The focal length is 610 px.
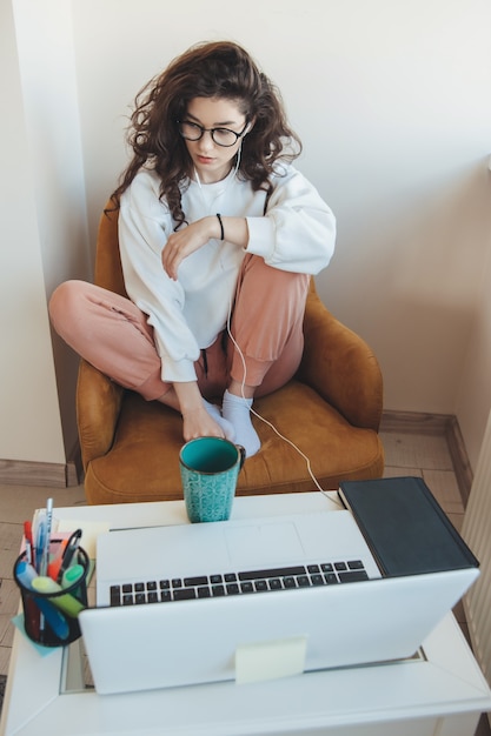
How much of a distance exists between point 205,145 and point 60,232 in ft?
1.68

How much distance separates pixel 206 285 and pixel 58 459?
2.26 feet

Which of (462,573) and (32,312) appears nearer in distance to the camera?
(462,573)

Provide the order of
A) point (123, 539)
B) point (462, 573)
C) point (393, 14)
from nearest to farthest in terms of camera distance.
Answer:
point (462, 573) < point (123, 539) < point (393, 14)

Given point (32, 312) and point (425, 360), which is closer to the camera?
point (32, 312)

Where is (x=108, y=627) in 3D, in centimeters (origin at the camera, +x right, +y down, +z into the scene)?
(-14, 27, 63)

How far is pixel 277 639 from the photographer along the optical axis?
0.71m

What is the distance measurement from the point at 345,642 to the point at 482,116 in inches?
53.4

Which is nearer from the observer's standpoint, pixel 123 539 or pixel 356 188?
pixel 123 539

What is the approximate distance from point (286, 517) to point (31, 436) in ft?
3.23

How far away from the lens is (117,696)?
0.73m

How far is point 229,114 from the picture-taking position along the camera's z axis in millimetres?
1181

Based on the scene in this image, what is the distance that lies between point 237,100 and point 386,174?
2.00 feet

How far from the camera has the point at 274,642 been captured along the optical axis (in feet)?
2.32

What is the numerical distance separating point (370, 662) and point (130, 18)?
4.91 ft

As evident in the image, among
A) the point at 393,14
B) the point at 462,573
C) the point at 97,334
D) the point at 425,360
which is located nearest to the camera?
the point at 462,573

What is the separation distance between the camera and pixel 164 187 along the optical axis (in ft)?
4.31

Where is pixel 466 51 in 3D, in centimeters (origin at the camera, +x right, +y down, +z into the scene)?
(54, -77, 148)

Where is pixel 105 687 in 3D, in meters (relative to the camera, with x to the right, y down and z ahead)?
(-0.16, 0.38, 0.71)

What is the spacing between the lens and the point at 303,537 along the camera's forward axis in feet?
2.85

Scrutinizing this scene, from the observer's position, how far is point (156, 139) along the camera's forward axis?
4.14 feet

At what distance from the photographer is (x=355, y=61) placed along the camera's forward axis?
59.7 inches

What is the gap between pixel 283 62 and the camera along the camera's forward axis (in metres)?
1.53
